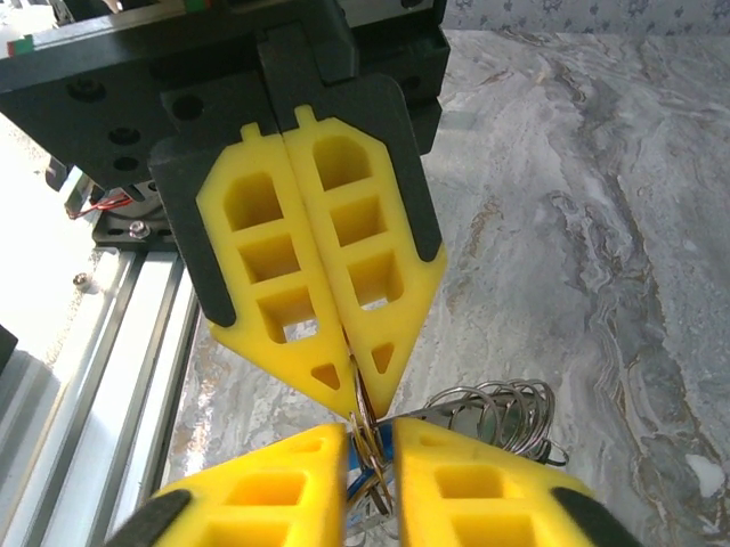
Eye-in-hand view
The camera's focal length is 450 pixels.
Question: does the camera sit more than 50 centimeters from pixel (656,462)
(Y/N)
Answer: N

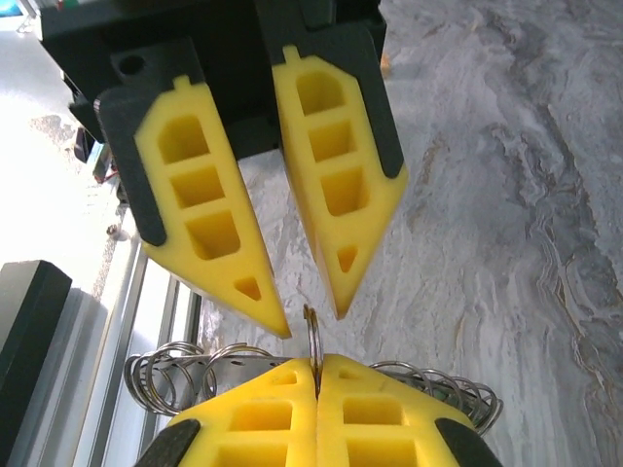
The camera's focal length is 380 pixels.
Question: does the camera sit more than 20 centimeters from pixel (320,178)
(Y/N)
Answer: N

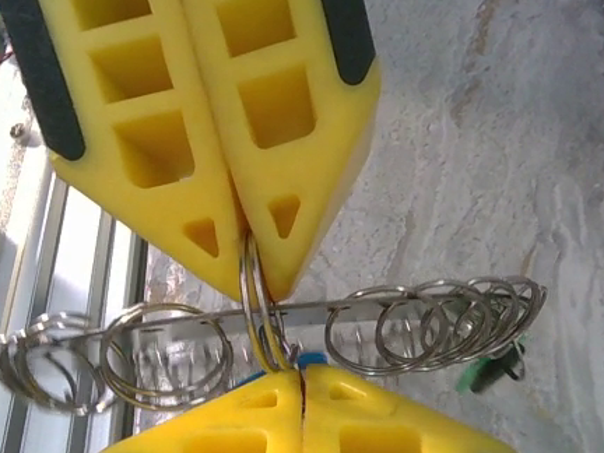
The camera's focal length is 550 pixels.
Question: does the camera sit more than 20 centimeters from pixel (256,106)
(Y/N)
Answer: N

